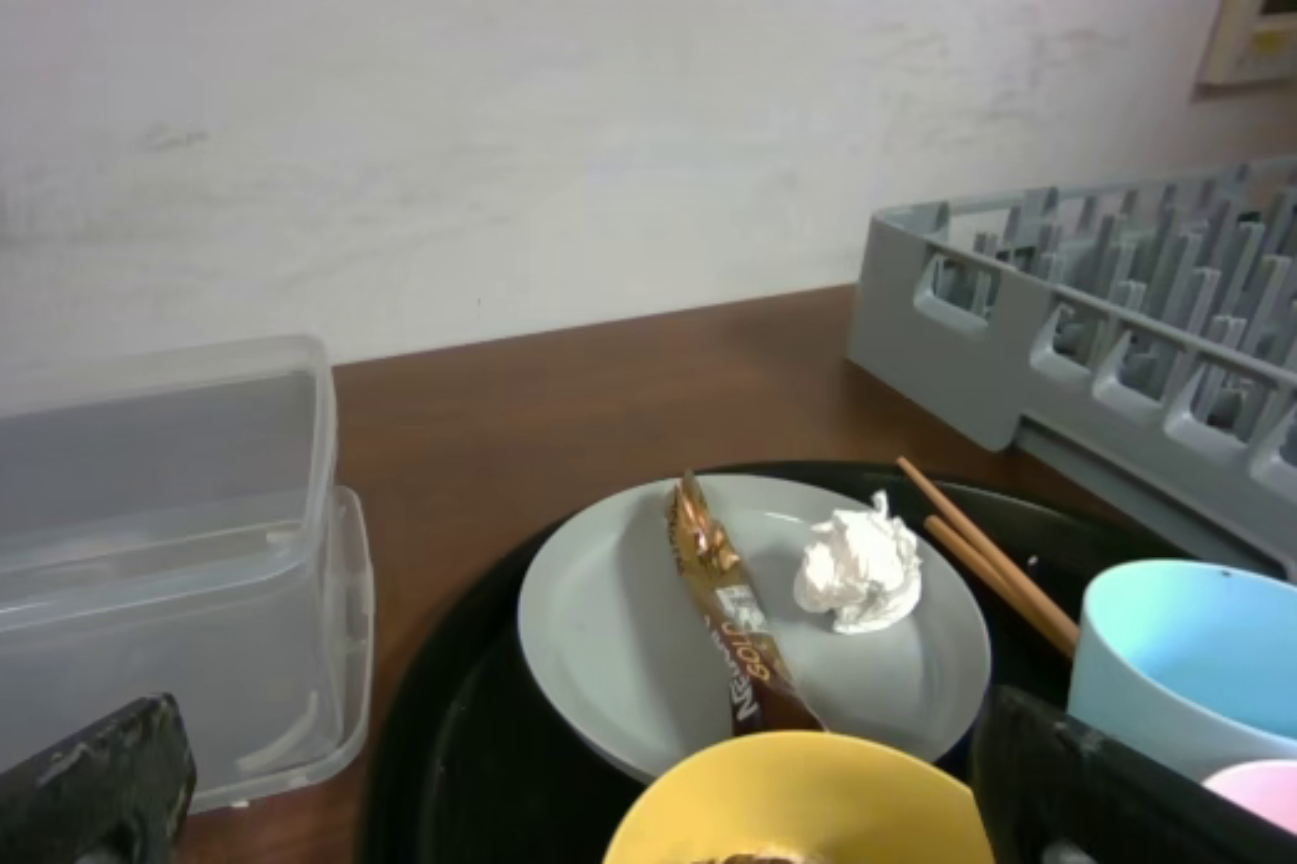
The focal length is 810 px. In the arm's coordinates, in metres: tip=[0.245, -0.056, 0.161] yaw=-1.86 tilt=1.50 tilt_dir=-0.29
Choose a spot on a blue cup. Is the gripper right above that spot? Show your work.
Blue cup: at (1228, 663)
Where the gripper would land: below the image
Error right in the image ≈ 0.193 m
Error up in the image ≈ 0.113 m
Image right, in the arm's axes = (cos(yaw), sin(yaw)) = (cos(-1.86), sin(-1.86)) = (-0.285, -0.958)
Image up, in the arm's axes = (-sin(yaw), cos(yaw)) = (0.958, -0.285)
Move = error right * image right + error up * image up = 0.193 * (-0.285, -0.958) + 0.113 * (0.958, -0.285) = (0.053, -0.217) m
Target = tip + move = (0.245, -0.056) + (0.053, -0.217) = (0.298, -0.273) m
Distance to move = sqrt(0.053^2 + (-0.217)^2) = 0.223 m
Lined up (within 0.02 m)? 0.223 >= 0.02, so no
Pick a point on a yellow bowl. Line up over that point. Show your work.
Yellow bowl: at (830, 798)
Where the gripper would land: below the image
Error right in the image ≈ 0.069 m
Error up in the image ≈ 0.090 m
Image right, in the arm's axes = (cos(yaw), sin(yaw)) = (cos(-1.86), sin(-1.86)) = (-0.285, -0.958)
Image up, in the arm's axes = (-sin(yaw), cos(yaw)) = (0.958, -0.285)
Move = error right * image right + error up * image up = 0.069 * (-0.285, -0.958) + 0.090 * (0.958, -0.285) = (0.067, -0.092) m
Target = tip + move = (0.245, -0.056) + (0.067, -0.092) = (0.312, -0.148) m
Distance to move = sqrt(0.067^2 + (-0.092)^2) = 0.114 m
Already lined up (within 0.02 m)? 0.114 >= 0.02, so no
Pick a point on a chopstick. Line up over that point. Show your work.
Chopstick: at (979, 556)
Where the gripper would land: below the image
Error right in the image ≈ 0.174 m
Error up in the image ≈ 0.226 m
Image right, in the arm's axes = (cos(yaw), sin(yaw)) = (cos(-1.86), sin(-1.86)) = (-0.285, -0.958)
Image up, in the arm's axes = (-sin(yaw), cos(yaw)) = (0.958, -0.285)
Move = error right * image right + error up * image up = 0.174 * (-0.285, -0.958) + 0.226 * (0.958, -0.285) = (0.167, -0.231) m
Target = tip + move = (0.245, -0.056) + (0.167, -0.231) = (0.412, -0.287) m
Distance to move = sqrt(0.167^2 + (-0.231)^2) = 0.285 m
Already lined up (within 0.02 m)? 0.285 >= 0.02, so no
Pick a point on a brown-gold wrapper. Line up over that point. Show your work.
Brown-gold wrapper: at (770, 708)
Where the gripper would land: below the image
Error right in the image ≈ 0.059 m
Error up in the image ≈ 0.128 m
Image right, in the arm's axes = (cos(yaw), sin(yaw)) = (cos(-1.86), sin(-1.86)) = (-0.285, -0.958)
Image up, in the arm's axes = (-sin(yaw), cos(yaw)) = (0.958, -0.285)
Move = error right * image right + error up * image up = 0.059 * (-0.285, -0.958) + 0.128 * (0.958, -0.285) = (0.106, -0.093) m
Target = tip + move = (0.245, -0.056) + (0.106, -0.093) = (0.351, -0.149) m
Distance to move = sqrt(0.106^2 + (-0.093)^2) = 0.141 m
Already lined up (within 0.02 m)? 0.141 >= 0.02, so no
